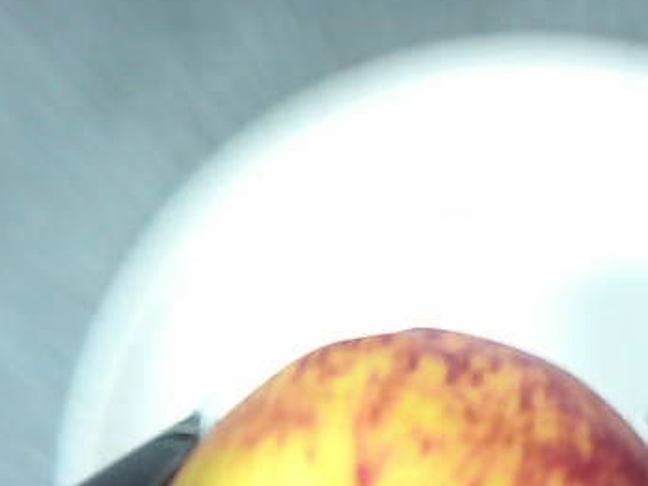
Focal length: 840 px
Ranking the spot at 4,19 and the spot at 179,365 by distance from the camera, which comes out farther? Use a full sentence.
Between the spot at 4,19 and the spot at 179,365, the one lying at greater depth is the spot at 4,19.
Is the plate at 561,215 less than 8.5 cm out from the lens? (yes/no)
No.
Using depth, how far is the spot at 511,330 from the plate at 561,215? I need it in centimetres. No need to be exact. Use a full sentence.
The straight-line distance between the spot at 511,330 and the plate at 561,215 is 3 cm.
